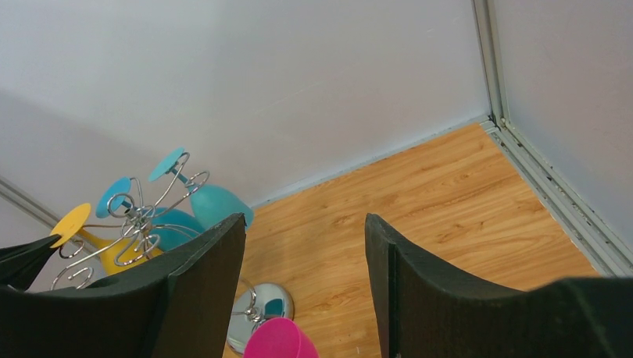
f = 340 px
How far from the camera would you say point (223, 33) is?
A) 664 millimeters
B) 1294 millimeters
A
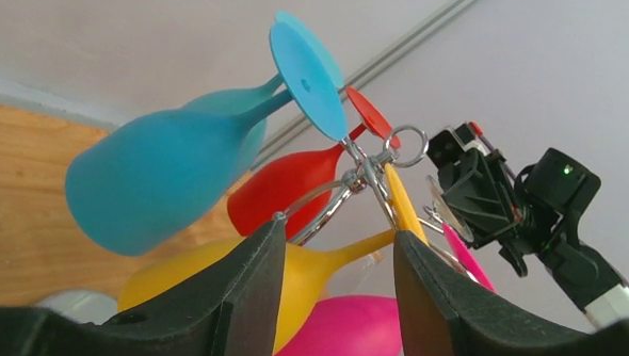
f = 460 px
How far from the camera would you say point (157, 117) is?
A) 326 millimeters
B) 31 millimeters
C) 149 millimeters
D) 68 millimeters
A
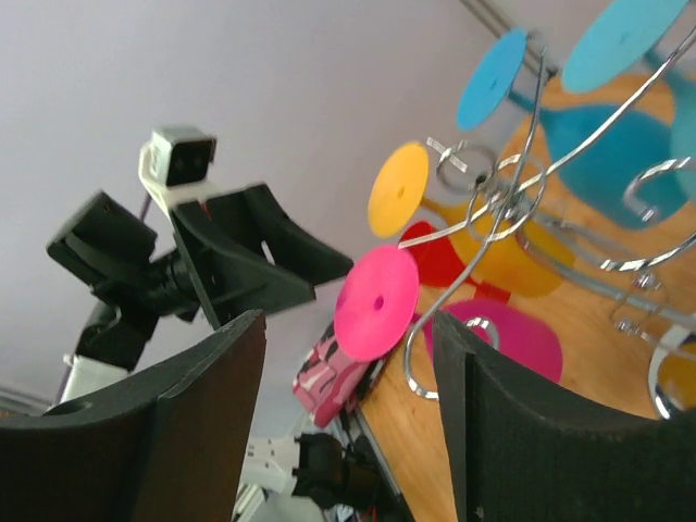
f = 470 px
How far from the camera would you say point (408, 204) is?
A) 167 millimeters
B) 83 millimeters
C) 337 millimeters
C
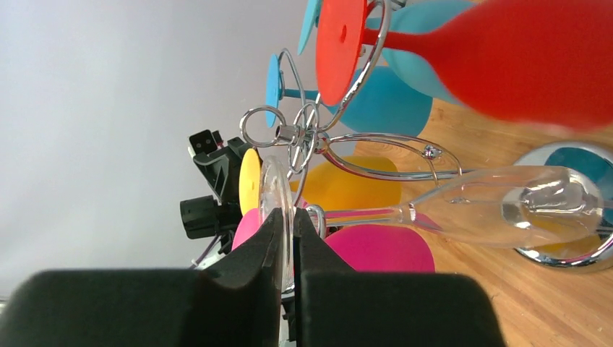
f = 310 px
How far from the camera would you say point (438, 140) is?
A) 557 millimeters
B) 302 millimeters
A
